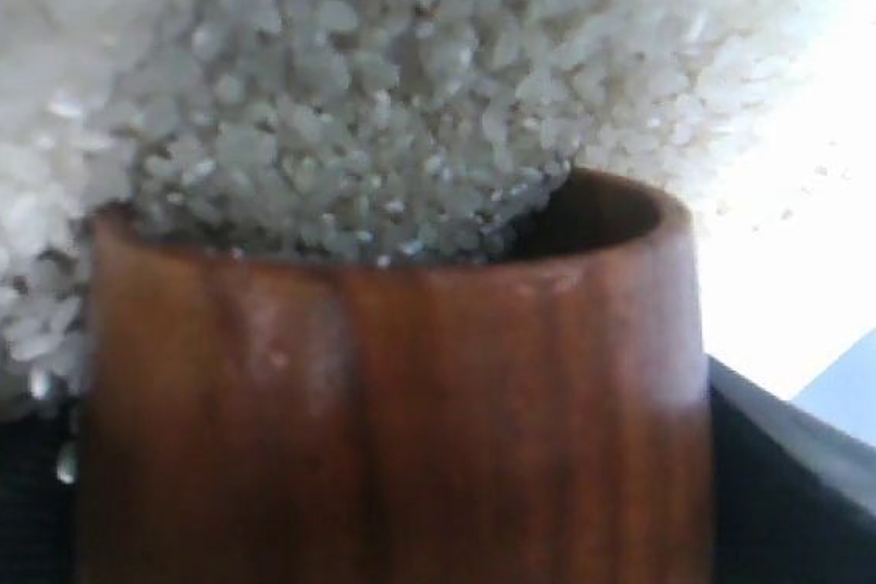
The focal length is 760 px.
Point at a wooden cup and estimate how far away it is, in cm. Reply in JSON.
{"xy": [321, 444], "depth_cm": 6.8}
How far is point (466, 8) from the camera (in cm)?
8.3
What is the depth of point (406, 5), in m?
0.08
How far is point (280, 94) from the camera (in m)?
0.08
